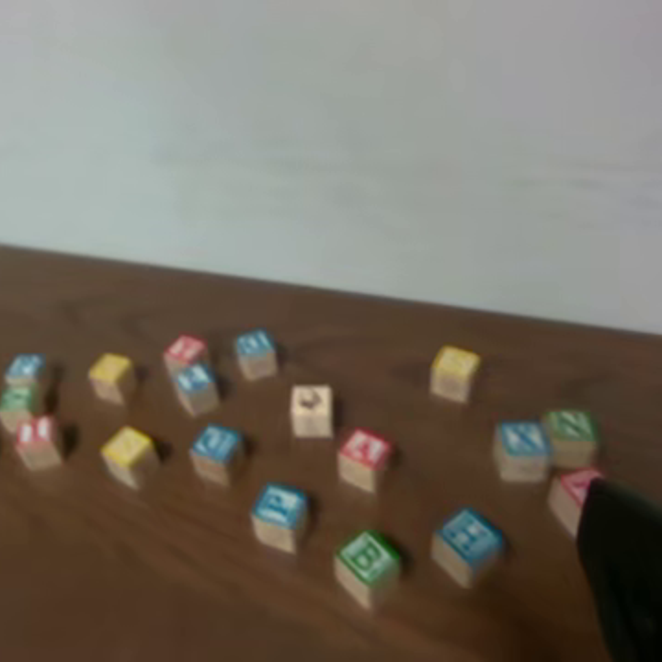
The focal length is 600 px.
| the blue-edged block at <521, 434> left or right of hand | right |
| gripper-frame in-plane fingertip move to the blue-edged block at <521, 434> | right 0.187 m / down 0.178 m |
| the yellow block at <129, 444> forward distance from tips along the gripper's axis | 0.320 m |
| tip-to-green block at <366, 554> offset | right 0.065 m / down 0.214 m / forward 0.211 m |
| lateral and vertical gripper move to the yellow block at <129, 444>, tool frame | left 0.106 m / down 0.208 m |
